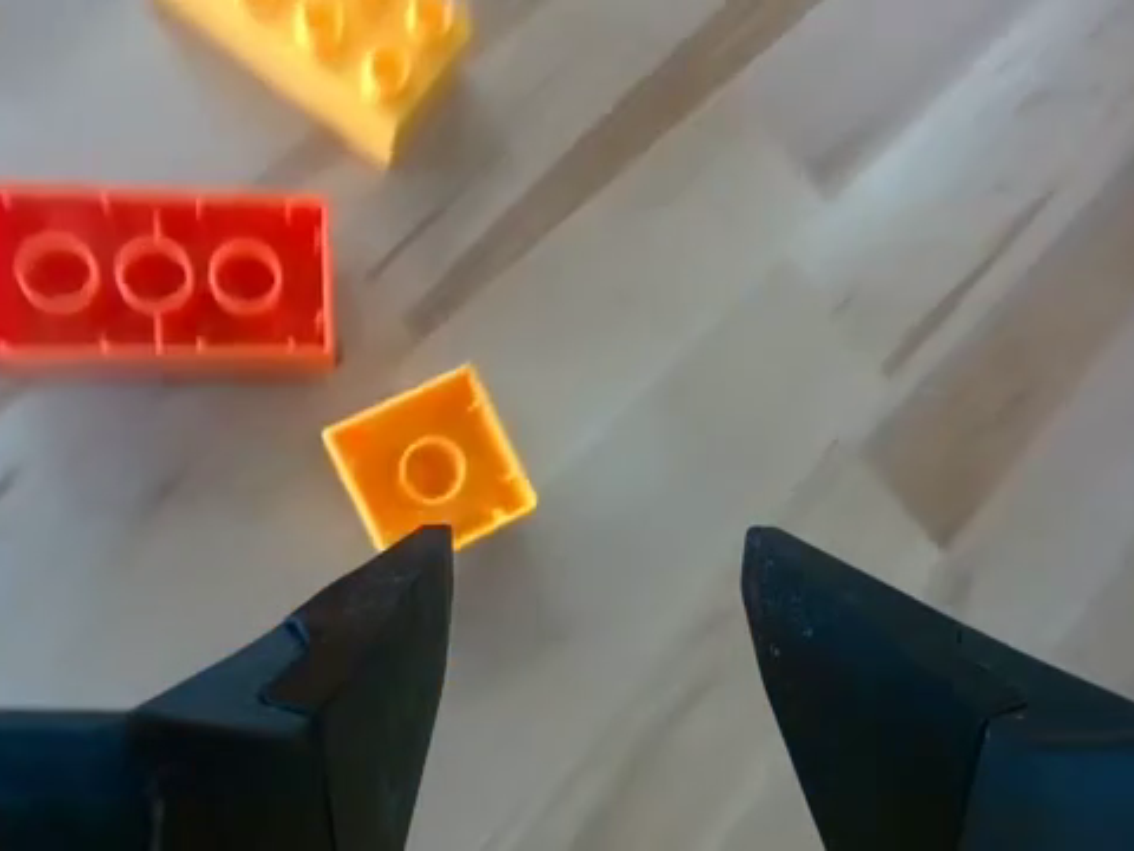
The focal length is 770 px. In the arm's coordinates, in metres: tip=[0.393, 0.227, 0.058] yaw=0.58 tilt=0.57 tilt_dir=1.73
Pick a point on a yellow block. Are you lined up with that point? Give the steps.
Yellow block: at (336, 50)
Where the gripper would land: (509, 563)
Error right in the picture ≈ -0.044 m
Error up in the picture ≈ 0.106 m
Picture right, in the arm's axes = (cos(yaw), sin(yaw)) = (cos(0.58), sin(0.58)) = (0.836, 0.548)
Picture up, in the arm's axes = (-sin(yaw), cos(yaw)) = (-0.548, 0.836)
Move = error right × picture right + error up × picture up = -0.044 × (0.836, 0.548) + 0.106 × (-0.548, 0.836) = (-0.095, 0.065) m
Goal = tip + move = (0.393, 0.227) + (-0.095, 0.065) = (0.298, 0.292) m
Distance to move = √((-0.095)² + 0.065²) = 0.115 m
Lined up (within 0.02 m)? 0.115 ≥ 0.02, so no
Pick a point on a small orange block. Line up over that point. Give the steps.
Small orange block: at (431, 464)
Where the gripper would land: (509, 563)
Error right in the picture ≈ -0.022 m
Error up in the picture ≈ 0.020 m
Picture right, in the arm's axes = (cos(yaw), sin(yaw)) = (cos(0.58), sin(0.58)) = (0.836, 0.548)
Picture up, in the arm's axes = (-sin(yaw), cos(yaw)) = (-0.548, 0.836)
Move = error right × picture right + error up × picture up = -0.022 × (0.836, 0.548) + 0.020 × (-0.548, 0.836) = (-0.029, 0.005) m
Goal = tip + move = (0.393, 0.227) + (-0.029, 0.005) = (0.364, 0.232) m
Distance to move = √((-0.029)² + 0.005²) = 0.029 m
Already lined up (within 0.02 m)? 0.029 ≥ 0.02, so no
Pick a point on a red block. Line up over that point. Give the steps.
Red block: at (142, 275)
Where the gripper would land: (509, 563)
Error right in the picture ≈ -0.077 m
Error up in the picture ≈ 0.054 m
Picture right, in the arm's axes = (cos(yaw), sin(yaw)) = (cos(0.58), sin(0.58)) = (0.836, 0.548)
Picture up, in the arm's axes = (-sin(yaw), cos(yaw)) = (-0.548, 0.836)
Move = error right × picture right + error up × picture up = -0.077 × (0.836, 0.548) + 0.054 × (-0.548, 0.836) = (-0.094, 0.003) m
Goal = tip + move = (0.393, 0.227) + (-0.094, 0.003) = (0.299, 0.230) m
Distance to move = √((-0.094)² + 0.003²) = 0.094 m
Already lined up (within 0.02 m)? 0.094 ≥ 0.02, so no
